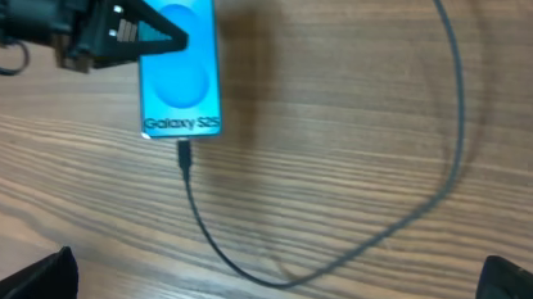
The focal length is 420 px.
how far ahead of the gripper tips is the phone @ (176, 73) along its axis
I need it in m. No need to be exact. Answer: 0.27 meters from the fingertips.
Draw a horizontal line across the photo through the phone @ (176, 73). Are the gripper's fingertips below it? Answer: Yes.
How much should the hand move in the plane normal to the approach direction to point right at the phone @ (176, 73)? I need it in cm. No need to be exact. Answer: You'd move 9 centimeters to the left and 4 centimeters down.
